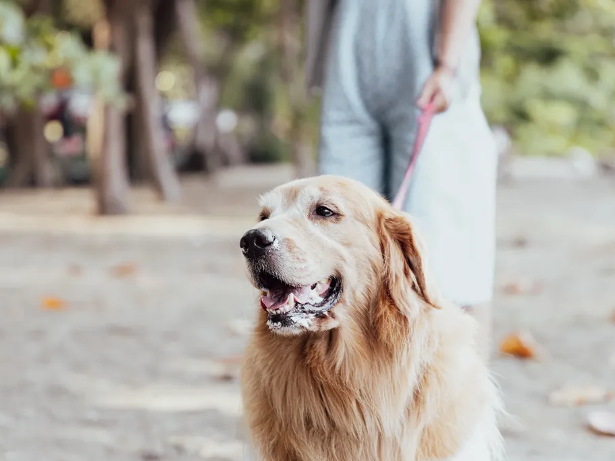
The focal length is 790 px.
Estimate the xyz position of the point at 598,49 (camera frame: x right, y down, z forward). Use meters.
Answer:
(4.78, -2.97, 12.86)

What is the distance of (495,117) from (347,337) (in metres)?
10.7

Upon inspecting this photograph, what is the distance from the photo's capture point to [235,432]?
12.2 feet

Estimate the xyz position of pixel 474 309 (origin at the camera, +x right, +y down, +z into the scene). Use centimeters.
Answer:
(64, 30, 300)

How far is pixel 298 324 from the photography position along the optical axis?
88.2 inches

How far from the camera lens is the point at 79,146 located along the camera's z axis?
2234cm

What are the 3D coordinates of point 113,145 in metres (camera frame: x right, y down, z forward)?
(-2.72, -1.19, 11.04)

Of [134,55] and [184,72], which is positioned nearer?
[134,55]

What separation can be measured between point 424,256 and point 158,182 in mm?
11393

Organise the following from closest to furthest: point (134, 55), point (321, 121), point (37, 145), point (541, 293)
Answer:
1. point (321, 121)
2. point (541, 293)
3. point (134, 55)
4. point (37, 145)

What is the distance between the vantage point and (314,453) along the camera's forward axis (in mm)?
2361

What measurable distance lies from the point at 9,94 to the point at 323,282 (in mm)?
4412

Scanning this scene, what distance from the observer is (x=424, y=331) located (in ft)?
7.76

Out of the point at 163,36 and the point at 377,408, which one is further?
the point at 163,36

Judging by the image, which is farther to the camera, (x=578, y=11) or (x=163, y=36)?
(x=163, y=36)

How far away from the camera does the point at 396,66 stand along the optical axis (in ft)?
9.55

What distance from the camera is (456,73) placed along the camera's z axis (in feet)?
9.46

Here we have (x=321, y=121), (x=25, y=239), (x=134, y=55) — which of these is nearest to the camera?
(x=321, y=121)

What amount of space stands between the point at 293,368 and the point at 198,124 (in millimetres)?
17030

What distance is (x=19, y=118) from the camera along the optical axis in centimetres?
1601

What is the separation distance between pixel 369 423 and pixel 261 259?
23.8 inches

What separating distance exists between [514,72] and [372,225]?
1088 centimetres

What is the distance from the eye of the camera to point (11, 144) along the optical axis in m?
17.1
